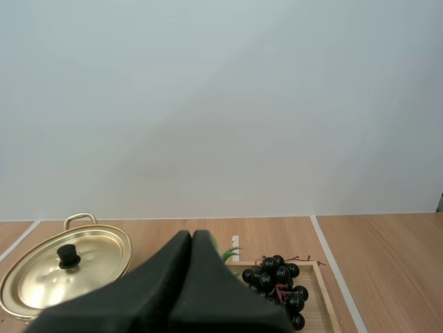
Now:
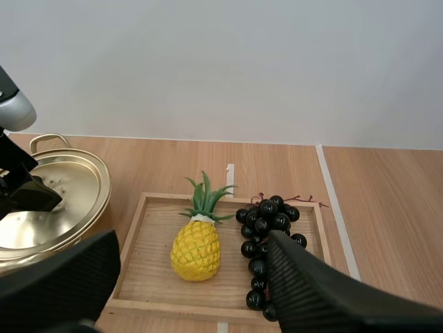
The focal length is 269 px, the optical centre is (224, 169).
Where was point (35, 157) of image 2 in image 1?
[68, 233]
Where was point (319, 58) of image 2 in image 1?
[298, 142]
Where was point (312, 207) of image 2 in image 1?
[311, 266]
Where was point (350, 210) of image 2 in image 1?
[348, 268]
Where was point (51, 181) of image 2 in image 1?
[81, 251]
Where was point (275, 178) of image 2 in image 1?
[276, 245]
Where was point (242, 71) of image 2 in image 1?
[239, 156]
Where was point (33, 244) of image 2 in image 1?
[60, 301]
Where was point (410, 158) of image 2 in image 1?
[396, 221]
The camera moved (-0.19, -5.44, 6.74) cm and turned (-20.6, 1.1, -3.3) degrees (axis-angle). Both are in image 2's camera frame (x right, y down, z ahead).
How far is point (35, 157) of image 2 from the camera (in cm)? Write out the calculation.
In image 1: (68, 233)
Lens distortion: small
With the camera's turn undone = (68, 233) rotated by (20.6, -1.1, 3.3) degrees = (63, 126)
Disparity in y = 126 - 157 = -31 px
Pixels from centre = 126 - 169 = -43 px
Depth = (focal length * move down - pixels from centre * move ahead) / disparity = (269 * (-5.44) - (-43) * 6.74) / (-31) = (-1463.36 - (-289.82)) / (-31) = -1173.54 / (-31) = 37.9 cm
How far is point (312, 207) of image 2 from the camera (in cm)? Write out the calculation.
In image 1: (311, 266)
Lens distortion: small
With the camera's turn undone = (311, 266) rotated by (20.6, -1.1, 3.3) degrees = (297, 169)
Disparity in y = 169 - 207 = -38 px
Pixels from centre = 169 - 169 = 0 px
Depth = (focal length * move down - pixels from centre * move ahead) / disparity = (269 * (-5.44) - 0 * 6.74) / (-38) = (-1463.36 - 0) / (-38) = -1463.36 / (-38) = 38.5 cm
